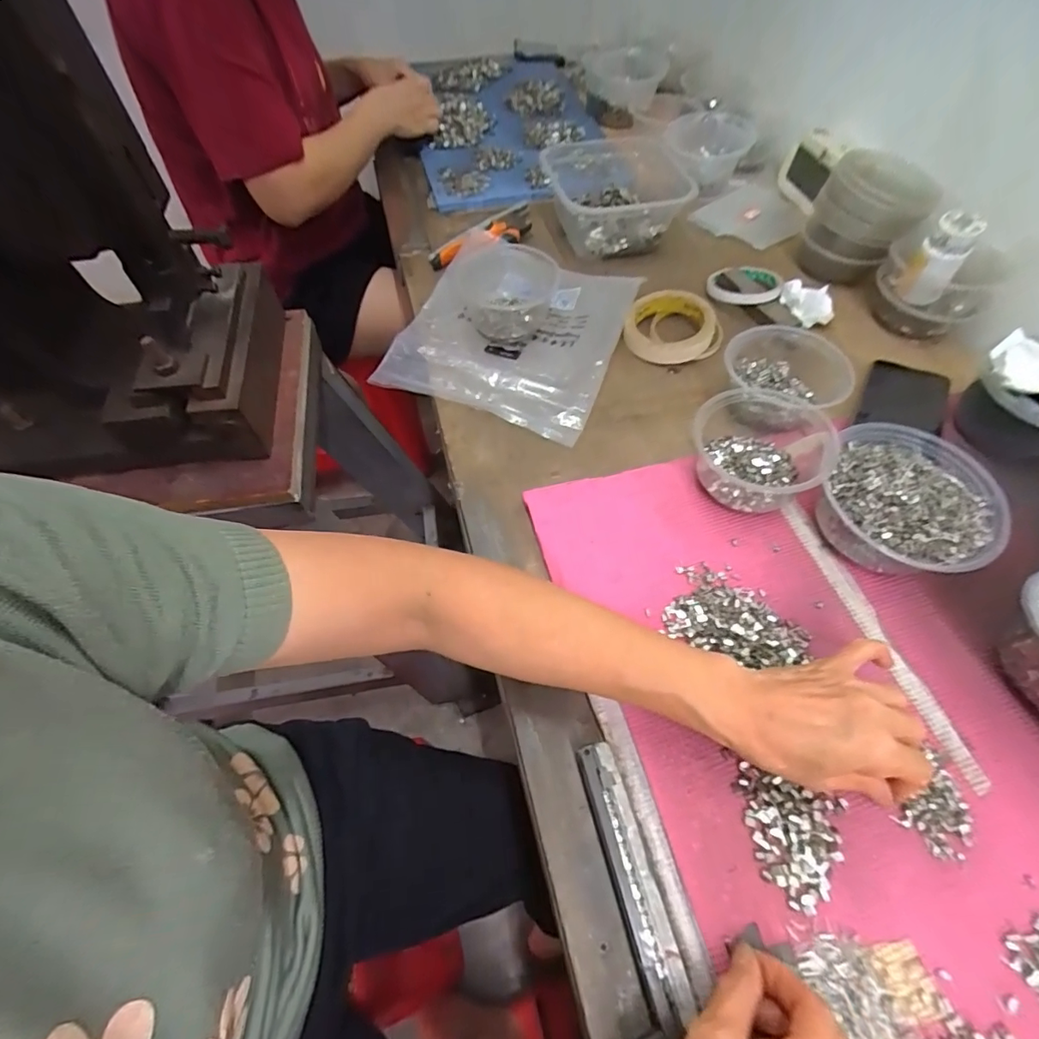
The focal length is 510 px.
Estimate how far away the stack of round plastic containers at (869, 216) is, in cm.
62.0
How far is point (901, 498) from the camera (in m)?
0.395
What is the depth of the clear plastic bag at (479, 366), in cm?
58.3
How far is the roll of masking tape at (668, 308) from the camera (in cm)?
58.0
